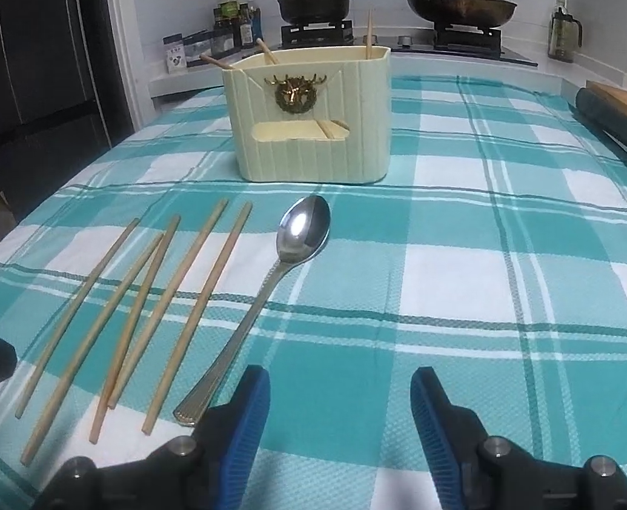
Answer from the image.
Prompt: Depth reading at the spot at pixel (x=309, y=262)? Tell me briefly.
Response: 0.27 metres or so.

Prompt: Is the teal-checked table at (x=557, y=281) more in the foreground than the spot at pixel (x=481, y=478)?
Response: no

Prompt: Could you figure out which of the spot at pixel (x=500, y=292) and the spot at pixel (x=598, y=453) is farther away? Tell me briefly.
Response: Farther: the spot at pixel (x=500, y=292)

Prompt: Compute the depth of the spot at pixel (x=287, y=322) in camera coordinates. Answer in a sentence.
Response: The spot at pixel (x=287, y=322) sits about 0.23 metres away.

